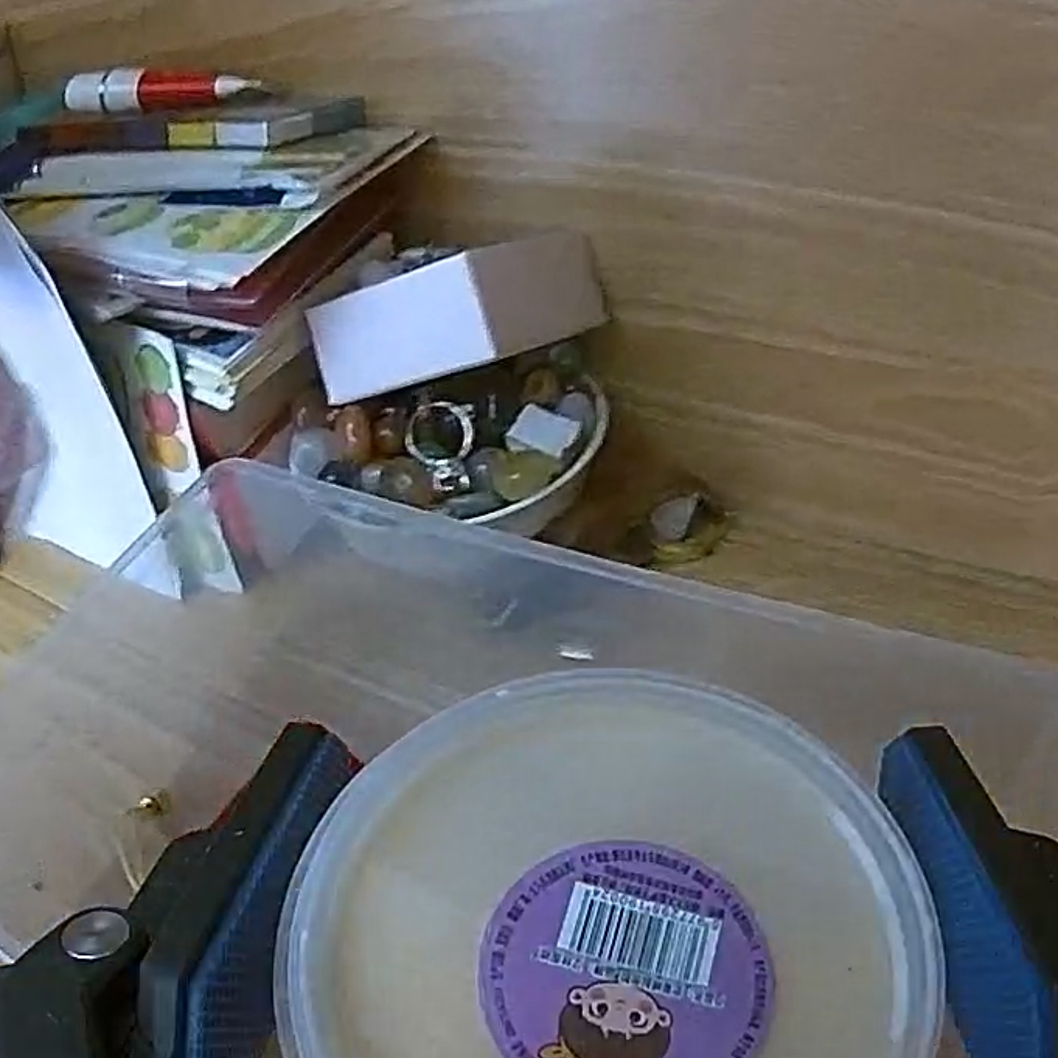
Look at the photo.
Estimate the actual length of the white box near (x=473, y=309). Measure in millimeters. Answer in JSON.
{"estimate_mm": 99}
What's the minimum gripper opening that fits around the white box near (x=473, y=309)? Measure in millimeters. Answer in JSON.
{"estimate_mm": 33}
